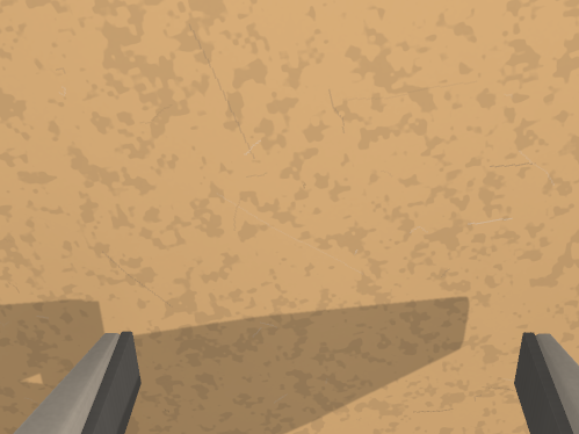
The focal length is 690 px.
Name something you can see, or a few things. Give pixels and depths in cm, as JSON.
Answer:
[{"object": "box", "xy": [342, 180], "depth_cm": 11.7}]

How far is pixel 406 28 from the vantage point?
0.334 feet

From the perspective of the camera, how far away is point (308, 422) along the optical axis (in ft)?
0.489

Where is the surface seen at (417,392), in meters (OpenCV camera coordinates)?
(0.027, 0.036, 0.144)

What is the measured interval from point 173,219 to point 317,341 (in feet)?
0.125

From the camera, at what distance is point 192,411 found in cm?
14.8

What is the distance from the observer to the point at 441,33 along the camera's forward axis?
10.2 cm

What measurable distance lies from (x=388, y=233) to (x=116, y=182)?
0.048 metres

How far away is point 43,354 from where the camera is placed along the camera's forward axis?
14.0 cm

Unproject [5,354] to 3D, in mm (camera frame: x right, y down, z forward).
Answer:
(-56, 27, 140)

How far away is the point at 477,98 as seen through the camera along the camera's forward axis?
108mm

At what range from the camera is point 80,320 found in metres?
0.135

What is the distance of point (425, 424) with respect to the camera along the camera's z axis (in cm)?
14.9
